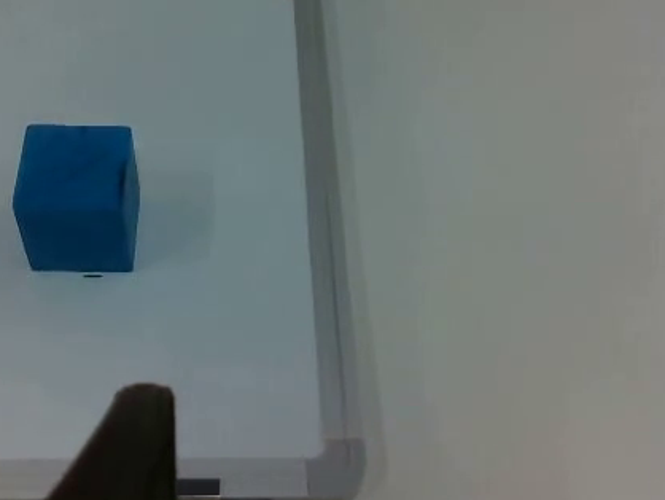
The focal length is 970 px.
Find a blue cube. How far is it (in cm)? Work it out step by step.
Position in the image: (78, 187)
Edge pixels: (74, 271), (78, 126)
Size in pixels = sqrt((78 - 74)^2 + (271 - 126)^2) = 145 px
Real size ≈ 6.6 cm
Depth = focal length * real size / size in pixels = 970 * 6.6 / 145 = 44.2 cm
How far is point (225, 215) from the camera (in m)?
0.468
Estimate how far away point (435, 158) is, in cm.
49.3
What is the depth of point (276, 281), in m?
0.443
